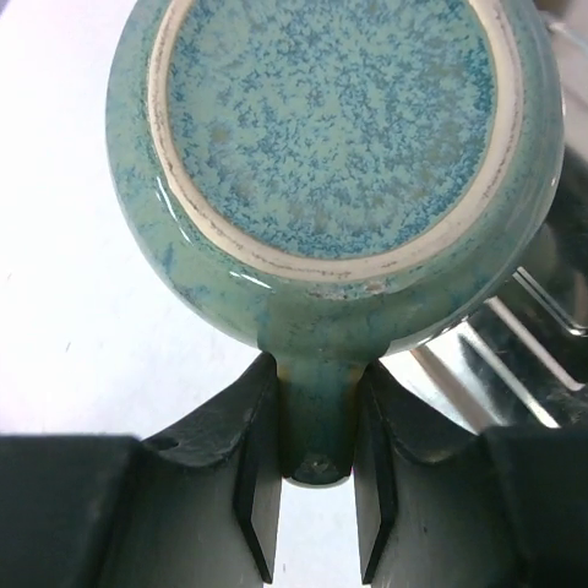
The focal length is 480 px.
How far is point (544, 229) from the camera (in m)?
0.265
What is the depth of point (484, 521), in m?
0.041
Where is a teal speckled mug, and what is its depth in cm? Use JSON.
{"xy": [335, 165], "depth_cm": 10.0}
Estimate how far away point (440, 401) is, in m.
0.284
